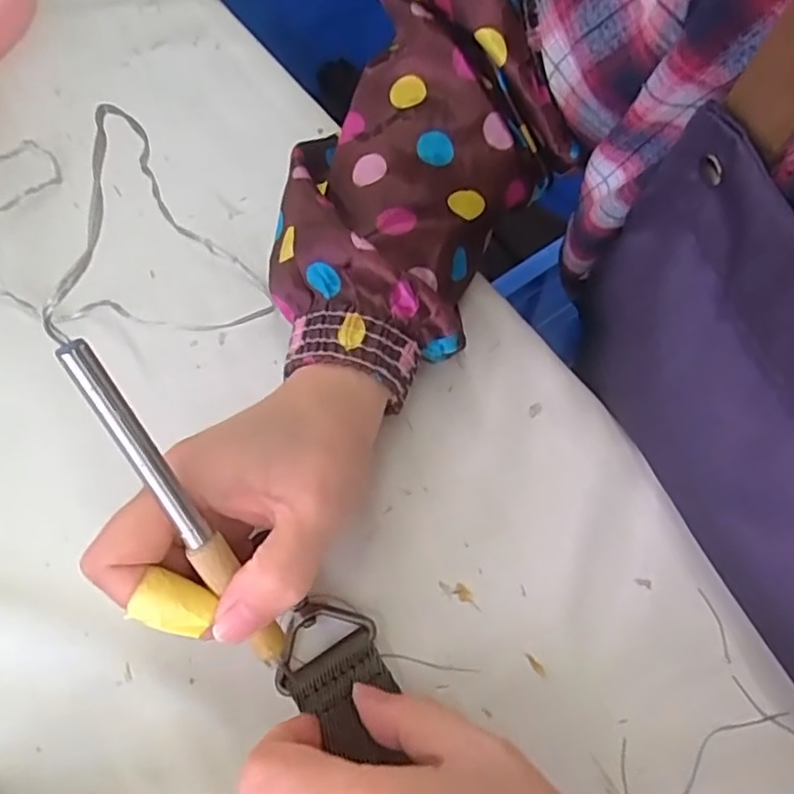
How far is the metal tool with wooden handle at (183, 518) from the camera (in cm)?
19.8
